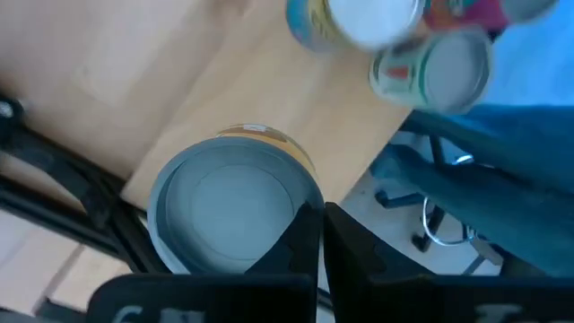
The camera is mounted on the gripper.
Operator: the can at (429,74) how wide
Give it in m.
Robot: 0.062 meters
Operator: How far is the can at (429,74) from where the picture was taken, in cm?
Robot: It's roughly 22.1 centimeters from the lens.
